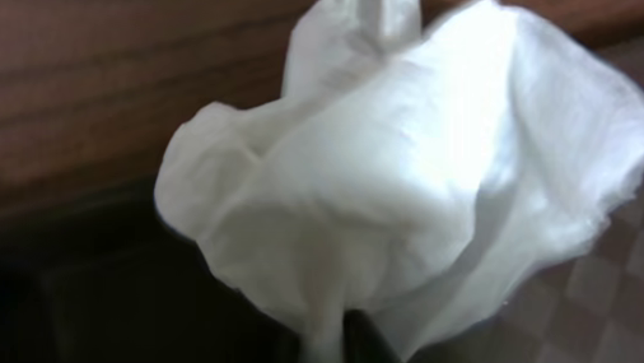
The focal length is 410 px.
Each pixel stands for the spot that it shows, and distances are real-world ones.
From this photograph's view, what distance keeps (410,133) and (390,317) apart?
45mm

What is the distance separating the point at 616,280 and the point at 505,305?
0.030 metres

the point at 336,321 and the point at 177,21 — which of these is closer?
the point at 336,321

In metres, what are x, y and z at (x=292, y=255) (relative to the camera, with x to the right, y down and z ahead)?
(-0.007, 0.017, 0.097)

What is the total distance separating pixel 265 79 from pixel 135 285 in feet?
0.206

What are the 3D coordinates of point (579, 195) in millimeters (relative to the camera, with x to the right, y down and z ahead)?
(66, 4, 106)

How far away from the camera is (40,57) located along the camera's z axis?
0.112 meters

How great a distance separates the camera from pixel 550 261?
0.105m

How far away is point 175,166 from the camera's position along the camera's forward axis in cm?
9.6

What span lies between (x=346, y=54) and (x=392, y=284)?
0.059m

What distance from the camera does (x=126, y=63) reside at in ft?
0.372

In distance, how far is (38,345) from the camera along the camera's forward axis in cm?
9.6

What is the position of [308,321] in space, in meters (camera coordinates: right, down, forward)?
(-0.003, 0.031, 0.090)

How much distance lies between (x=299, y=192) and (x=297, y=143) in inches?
0.46

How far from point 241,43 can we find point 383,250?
6.9 cm

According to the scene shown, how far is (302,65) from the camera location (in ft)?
0.355

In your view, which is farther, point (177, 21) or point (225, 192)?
point (177, 21)

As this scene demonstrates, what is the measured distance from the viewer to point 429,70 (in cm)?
10.4

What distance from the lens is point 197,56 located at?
115 millimetres

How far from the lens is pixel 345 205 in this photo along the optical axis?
97 millimetres
